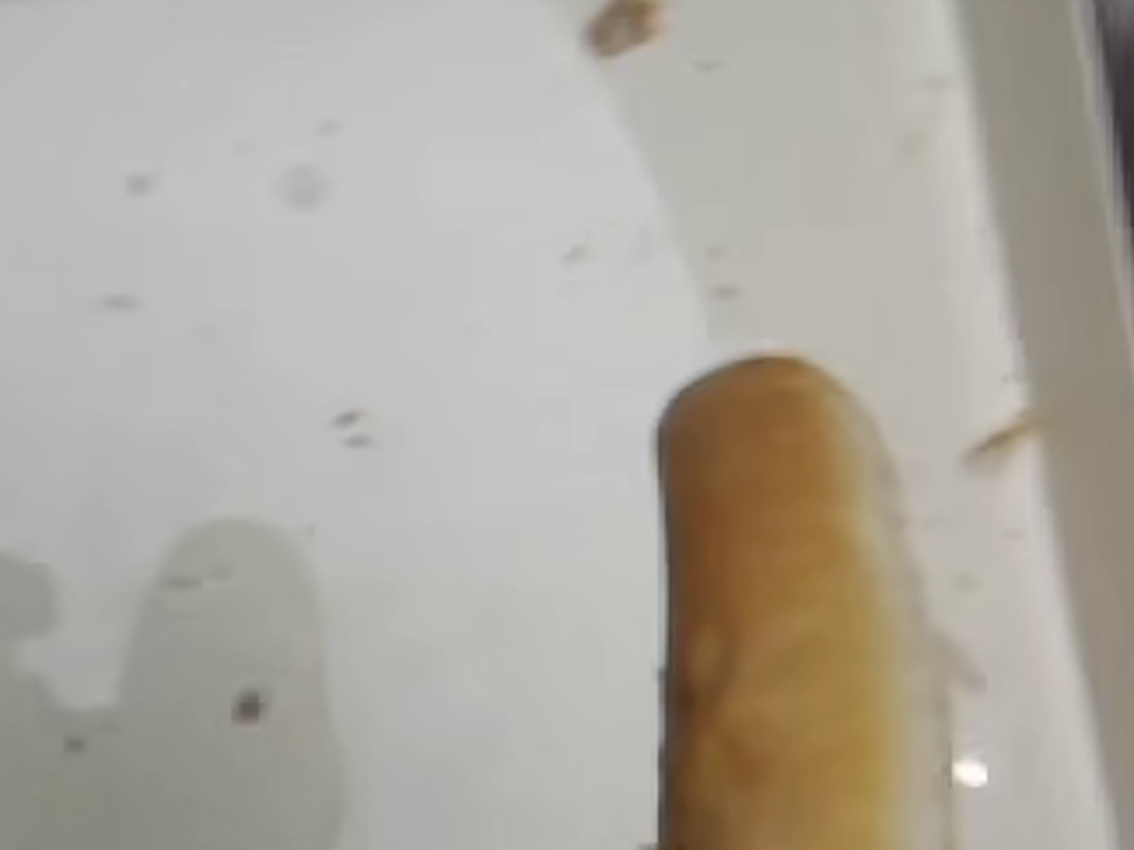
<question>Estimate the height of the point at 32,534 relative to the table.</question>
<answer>0.000m</answer>
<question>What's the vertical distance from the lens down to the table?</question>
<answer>0.262m</answer>
